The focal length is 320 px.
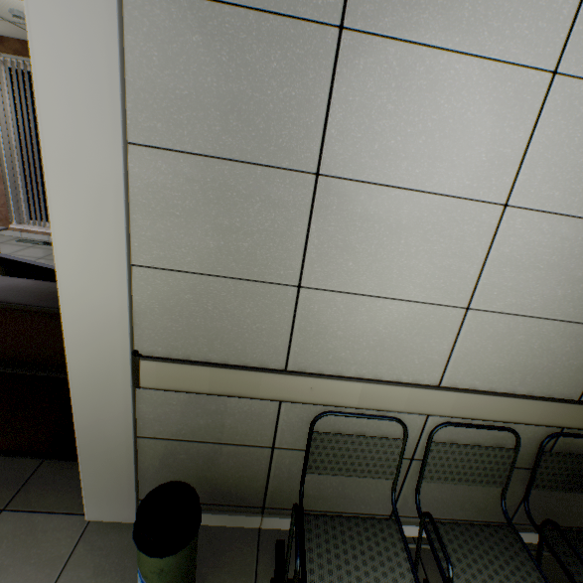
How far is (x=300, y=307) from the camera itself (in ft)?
4.85

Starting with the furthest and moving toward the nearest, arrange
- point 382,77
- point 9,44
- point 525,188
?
point 9,44 → point 525,188 → point 382,77

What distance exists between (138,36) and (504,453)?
8.43 feet

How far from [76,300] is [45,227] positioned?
6.33m

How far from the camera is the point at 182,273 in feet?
4.62

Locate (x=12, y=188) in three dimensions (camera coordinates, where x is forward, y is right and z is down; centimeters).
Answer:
(592, -508, -189)

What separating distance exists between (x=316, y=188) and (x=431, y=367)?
108 centimetres

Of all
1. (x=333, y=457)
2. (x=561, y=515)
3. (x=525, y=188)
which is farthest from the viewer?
(x=561, y=515)

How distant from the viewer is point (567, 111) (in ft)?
3.87

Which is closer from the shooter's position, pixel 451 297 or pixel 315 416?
pixel 451 297

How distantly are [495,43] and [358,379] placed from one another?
57.9 inches

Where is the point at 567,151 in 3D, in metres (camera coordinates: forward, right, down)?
(1.23, 1.11, -0.57)

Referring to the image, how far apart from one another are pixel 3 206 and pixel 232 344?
7112mm

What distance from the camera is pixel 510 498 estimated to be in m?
2.00

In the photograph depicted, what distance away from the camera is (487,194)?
1.29 m

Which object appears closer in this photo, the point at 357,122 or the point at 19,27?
the point at 357,122

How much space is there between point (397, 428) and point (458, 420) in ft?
1.11

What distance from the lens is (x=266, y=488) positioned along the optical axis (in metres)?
1.92

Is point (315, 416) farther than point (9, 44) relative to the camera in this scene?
No

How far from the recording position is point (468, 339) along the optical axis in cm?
156

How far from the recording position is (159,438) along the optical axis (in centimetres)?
176

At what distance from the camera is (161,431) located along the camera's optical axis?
1.74 m

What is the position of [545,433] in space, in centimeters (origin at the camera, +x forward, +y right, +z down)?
(180, 147, 82)
